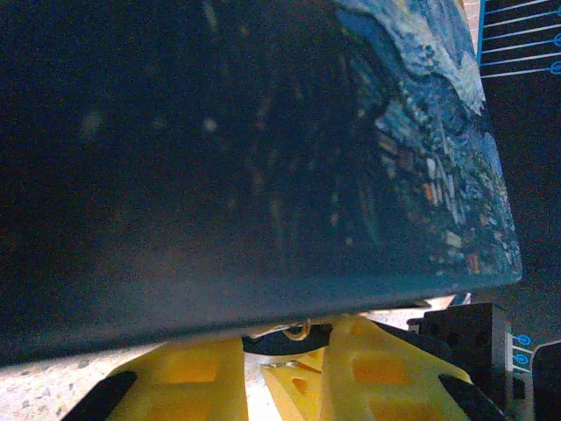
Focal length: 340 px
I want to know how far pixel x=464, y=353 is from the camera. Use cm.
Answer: 14.9
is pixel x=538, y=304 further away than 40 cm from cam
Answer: yep
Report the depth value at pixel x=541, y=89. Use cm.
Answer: 49.1
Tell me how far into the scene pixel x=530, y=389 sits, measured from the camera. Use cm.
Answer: 13.9
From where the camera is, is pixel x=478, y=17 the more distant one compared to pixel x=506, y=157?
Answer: nope
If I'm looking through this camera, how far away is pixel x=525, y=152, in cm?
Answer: 51.7
